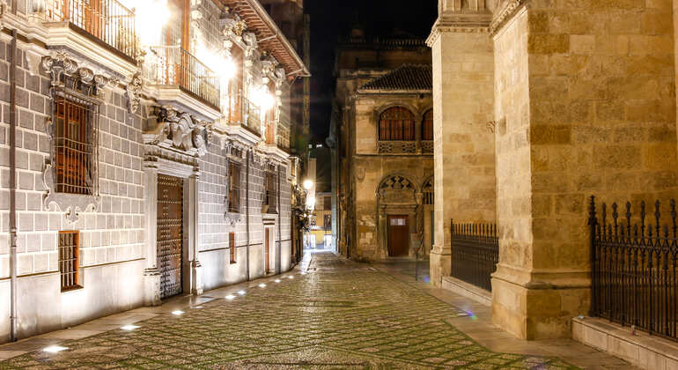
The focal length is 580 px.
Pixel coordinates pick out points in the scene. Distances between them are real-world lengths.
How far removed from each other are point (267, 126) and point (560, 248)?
15904 mm

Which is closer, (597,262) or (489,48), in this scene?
(597,262)

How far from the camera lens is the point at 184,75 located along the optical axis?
13.2m

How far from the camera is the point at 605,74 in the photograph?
760 centimetres

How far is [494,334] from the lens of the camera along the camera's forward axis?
7.89 m

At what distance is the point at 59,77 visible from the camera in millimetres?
8773

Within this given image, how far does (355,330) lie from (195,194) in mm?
7209

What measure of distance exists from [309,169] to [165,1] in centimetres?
3429

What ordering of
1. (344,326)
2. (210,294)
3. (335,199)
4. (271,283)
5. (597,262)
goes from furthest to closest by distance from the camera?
1. (335,199)
2. (271,283)
3. (210,294)
4. (344,326)
5. (597,262)

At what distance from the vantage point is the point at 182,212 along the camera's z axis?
1411cm

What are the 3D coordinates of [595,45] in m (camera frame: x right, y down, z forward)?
(3.38, -1.84, 7.61)

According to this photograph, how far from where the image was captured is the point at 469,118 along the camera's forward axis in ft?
50.7

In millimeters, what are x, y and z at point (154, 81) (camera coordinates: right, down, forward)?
(-3863, -2167, 12102)

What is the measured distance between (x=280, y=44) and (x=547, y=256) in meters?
16.1

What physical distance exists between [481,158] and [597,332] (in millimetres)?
9081

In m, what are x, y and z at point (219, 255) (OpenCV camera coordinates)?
(-3.30, 1.94, 16.00)

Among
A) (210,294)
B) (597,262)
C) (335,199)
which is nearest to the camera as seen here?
(597,262)

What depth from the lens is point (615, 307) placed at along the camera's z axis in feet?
23.2

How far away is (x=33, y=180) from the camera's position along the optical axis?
8.16 metres

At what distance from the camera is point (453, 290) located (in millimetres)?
13938

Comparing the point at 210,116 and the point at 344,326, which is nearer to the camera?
the point at 344,326

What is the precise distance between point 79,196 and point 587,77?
778cm

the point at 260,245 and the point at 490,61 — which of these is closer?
the point at 490,61
